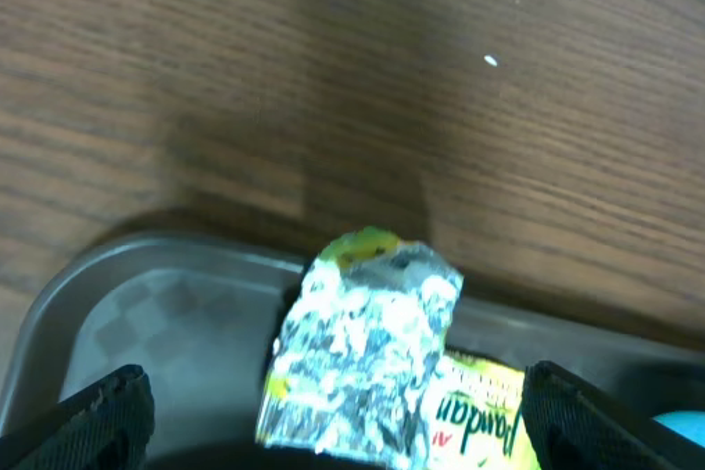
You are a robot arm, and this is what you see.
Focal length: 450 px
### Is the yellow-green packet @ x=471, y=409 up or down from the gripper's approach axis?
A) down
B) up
A) down

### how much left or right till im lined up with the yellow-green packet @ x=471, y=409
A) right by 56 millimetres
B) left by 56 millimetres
A) right by 56 millimetres

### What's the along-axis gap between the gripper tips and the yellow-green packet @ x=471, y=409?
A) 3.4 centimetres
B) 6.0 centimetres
B) 6.0 centimetres

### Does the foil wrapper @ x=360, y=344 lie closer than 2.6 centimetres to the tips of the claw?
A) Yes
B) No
B) No

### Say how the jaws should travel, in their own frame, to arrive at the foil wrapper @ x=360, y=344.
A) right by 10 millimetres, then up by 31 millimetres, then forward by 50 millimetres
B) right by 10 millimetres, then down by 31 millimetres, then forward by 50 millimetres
B) right by 10 millimetres, then down by 31 millimetres, then forward by 50 millimetres

